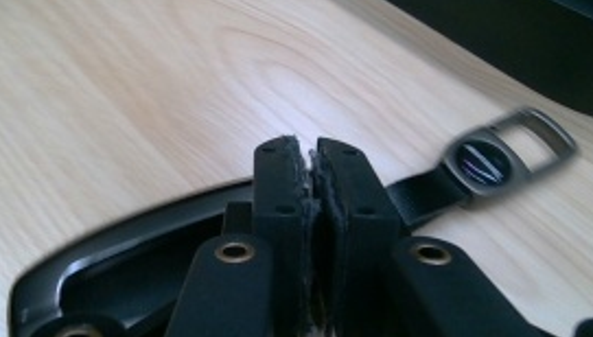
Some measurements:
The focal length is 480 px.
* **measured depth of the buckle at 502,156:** 5 inches
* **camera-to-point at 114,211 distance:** 5 inches
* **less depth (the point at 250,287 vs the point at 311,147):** the point at 250,287
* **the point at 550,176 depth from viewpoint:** 6 inches
